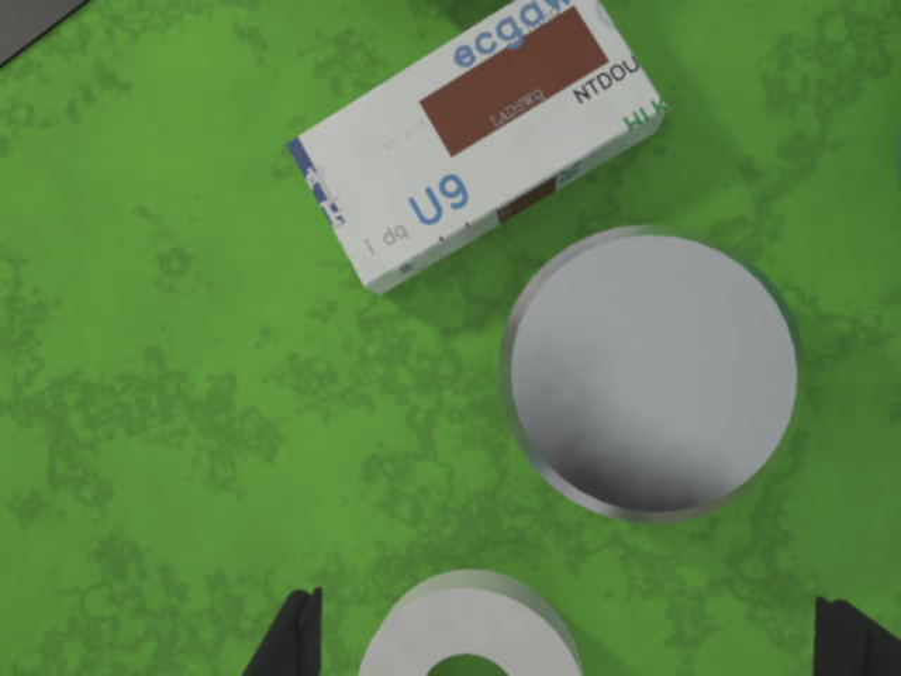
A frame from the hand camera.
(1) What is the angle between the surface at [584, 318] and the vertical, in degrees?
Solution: approx. 90 degrees
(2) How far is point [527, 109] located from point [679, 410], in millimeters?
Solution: approx. 103 mm
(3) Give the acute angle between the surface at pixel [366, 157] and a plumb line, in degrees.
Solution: approx. 90 degrees
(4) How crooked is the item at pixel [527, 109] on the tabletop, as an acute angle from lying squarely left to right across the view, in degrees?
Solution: approx. 29 degrees
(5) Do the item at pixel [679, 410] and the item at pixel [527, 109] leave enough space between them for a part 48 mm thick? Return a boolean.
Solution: false
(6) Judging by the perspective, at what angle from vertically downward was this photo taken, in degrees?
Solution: approx. 8 degrees
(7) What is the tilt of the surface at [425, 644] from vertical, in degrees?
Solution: approx. 90 degrees
